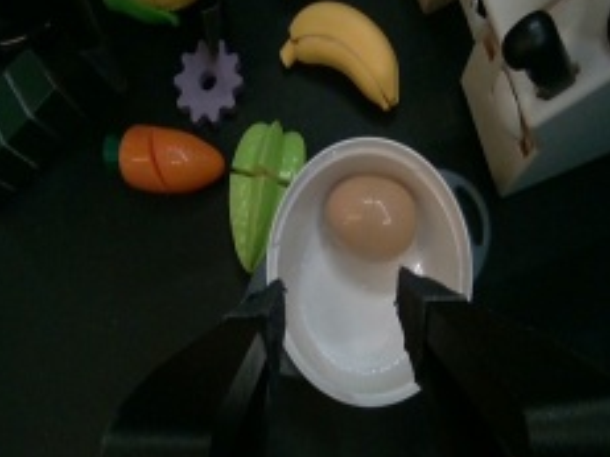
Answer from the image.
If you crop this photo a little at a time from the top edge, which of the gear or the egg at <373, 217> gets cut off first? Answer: The gear.
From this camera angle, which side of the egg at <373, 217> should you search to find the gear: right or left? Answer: Left.
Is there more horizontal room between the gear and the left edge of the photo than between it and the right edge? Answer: No.
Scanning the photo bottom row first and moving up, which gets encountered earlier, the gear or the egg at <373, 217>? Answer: The egg.
